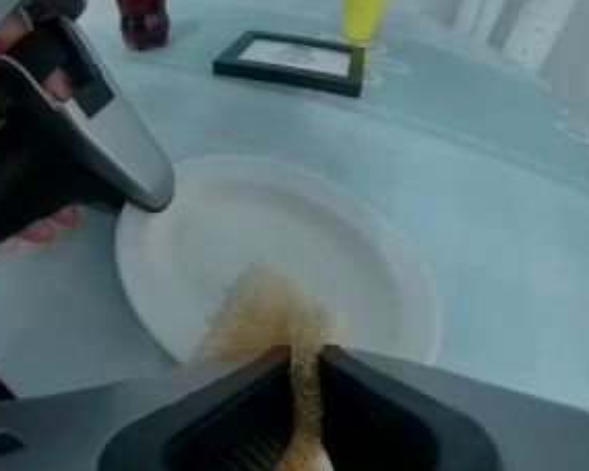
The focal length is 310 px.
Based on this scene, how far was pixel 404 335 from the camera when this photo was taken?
137 mm

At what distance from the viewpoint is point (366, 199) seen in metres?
0.203

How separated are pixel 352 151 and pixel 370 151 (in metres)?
0.016

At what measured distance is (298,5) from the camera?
18.91 inches

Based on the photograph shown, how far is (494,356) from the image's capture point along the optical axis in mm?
144

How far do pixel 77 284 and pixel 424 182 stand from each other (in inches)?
9.14

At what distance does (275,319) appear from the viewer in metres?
0.120

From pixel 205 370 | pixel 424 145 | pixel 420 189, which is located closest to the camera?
pixel 205 370

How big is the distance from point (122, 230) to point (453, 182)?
22.6 cm

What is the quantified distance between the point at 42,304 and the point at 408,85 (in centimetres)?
37.4

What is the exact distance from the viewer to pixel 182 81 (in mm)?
279

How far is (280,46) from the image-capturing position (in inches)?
12.85

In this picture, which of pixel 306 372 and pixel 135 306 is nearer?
pixel 306 372

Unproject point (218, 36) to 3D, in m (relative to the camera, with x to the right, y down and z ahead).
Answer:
(-0.104, -0.261, 0.357)

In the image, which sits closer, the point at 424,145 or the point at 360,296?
the point at 360,296

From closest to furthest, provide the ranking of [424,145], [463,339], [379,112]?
[463,339]
[424,145]
[379,112]

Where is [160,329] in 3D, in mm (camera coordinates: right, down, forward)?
(-57, 41, 128)

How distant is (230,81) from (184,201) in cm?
17.1

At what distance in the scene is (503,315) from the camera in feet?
0.518

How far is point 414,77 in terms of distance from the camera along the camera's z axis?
12.98 inches

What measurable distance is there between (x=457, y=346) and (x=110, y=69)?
15.81 inches

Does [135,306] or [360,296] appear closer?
[135,306]

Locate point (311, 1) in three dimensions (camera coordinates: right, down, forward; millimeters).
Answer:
(30, -456, 508)
